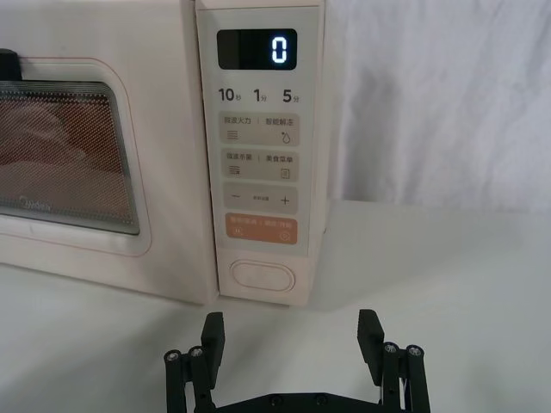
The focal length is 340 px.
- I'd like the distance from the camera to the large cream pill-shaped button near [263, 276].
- Around 0.290 metres
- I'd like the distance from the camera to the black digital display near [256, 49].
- Around 0.215 metres
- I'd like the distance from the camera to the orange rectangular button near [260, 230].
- Around 0.270 metres
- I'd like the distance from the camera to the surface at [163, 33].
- Around 0.223 metres
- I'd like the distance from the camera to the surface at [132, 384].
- Around 0.243 metres
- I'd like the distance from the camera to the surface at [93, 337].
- Around 0.281 metres
